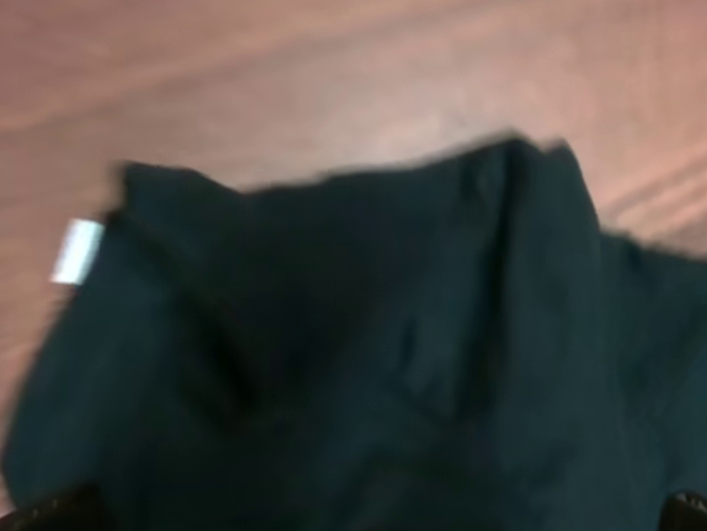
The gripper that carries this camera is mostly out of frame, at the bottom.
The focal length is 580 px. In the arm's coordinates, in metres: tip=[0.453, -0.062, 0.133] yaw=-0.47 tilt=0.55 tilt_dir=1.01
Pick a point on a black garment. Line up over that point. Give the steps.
Black garment: at (387, 387)
Where the gripper would land: (364, 425)
Error right in the picture ≈ 0.008 m
Error up in the picture ≈ 0.014 m
Picture right, in the arm's axes = (cos(yaw), sin(yaw)) = (cos(-0.47), sin(-0.47)) = (0.892, -0.453)
Picture up, in the arm's axes = (-sin(yaw), cos(yaw)) = (0.453, 0.892)
Move = error right × picture right + error up × picture up = 0.008 × (0.892, -0.453) + 0.014 × (0.453, 0.892) = (0.013, 0.009) m
New position = tip + move = (0.453, -0.062) + (0.013, 0.009) = (0.466, -0.053) m
Length of the move = √(0.013² + 0.009²) = 0.016 m
Lined up already (within 0.02 m)? 0.016 < 0.02, so yes
